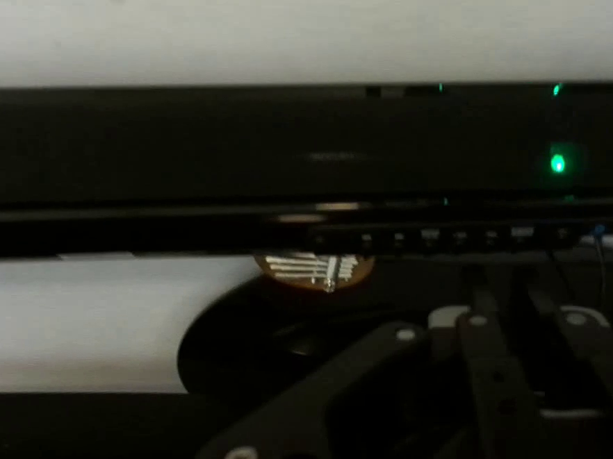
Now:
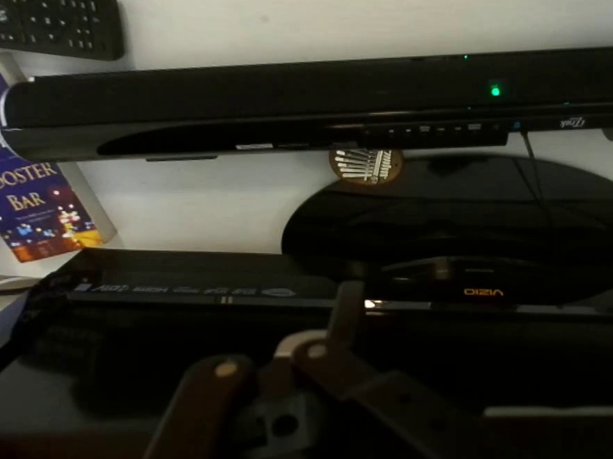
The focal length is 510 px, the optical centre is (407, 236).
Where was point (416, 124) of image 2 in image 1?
[415, 227]
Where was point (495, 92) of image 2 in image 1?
[558, 167]
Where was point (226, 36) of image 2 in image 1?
[42, 28]
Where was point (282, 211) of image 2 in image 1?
[175, 315]
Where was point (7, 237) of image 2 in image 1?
out of view
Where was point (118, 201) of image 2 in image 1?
out of view
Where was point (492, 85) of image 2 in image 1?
[555, 153]
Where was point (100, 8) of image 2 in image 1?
out of view
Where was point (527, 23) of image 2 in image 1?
[598, 34]
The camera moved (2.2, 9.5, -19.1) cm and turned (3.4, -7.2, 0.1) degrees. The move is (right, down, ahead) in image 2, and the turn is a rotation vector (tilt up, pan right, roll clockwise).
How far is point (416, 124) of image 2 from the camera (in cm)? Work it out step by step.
In image 1: (415, 227)
Lens distortion: small
Without the rotation = (415, 227) rotated by (-3.4, 7.2, -0.1) degrees = (480, 257)
Parallax in y = 257 - 124 = 133 px
Pixels from centre = 257 - 236 = 21 px
Depth = (focal length * move down - pixels from centre * move ahead) / parallax = (510 * 9.5 - 21 * (-19.1)) / 133 = (4845 - (-401.1)) / 133 = 5246.1 / 133 = 39.4 cm
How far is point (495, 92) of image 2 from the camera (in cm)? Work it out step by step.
In image 1: (558, 167)
Lens distortion: small
Without the rotation = (558, 167) rotated by (-3.4, 7.2, -0.1) degrees = (629, 195)
Parallax in x = 629 - 495 = 134 px
Pixels from centre = 629 - 407 = 222 px
Depth = (focal length * move right - pixels from centre * move ahead) / parallax = (510 * 2.2 - 222 * (-19.1)) / 134 = (1122 - (-4240.2)) / 134 = 5362.2 / 134 = 40.0 cm
